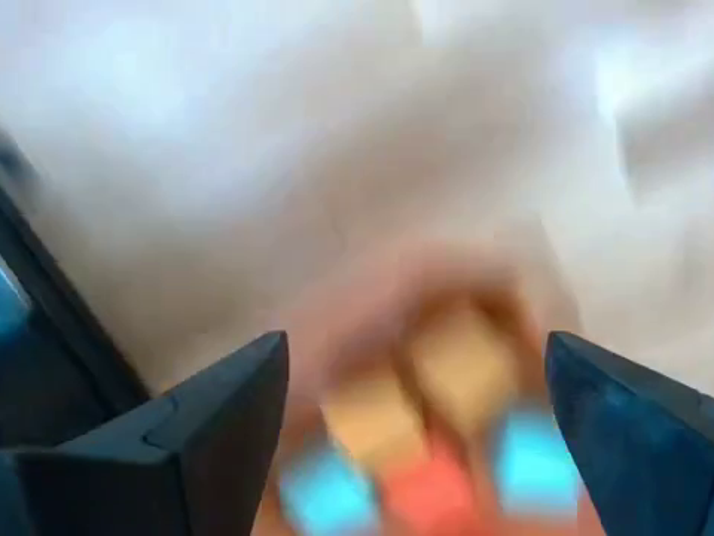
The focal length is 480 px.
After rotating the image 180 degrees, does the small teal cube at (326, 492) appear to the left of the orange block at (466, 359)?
No.
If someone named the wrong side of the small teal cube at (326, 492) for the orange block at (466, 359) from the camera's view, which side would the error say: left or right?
Left.
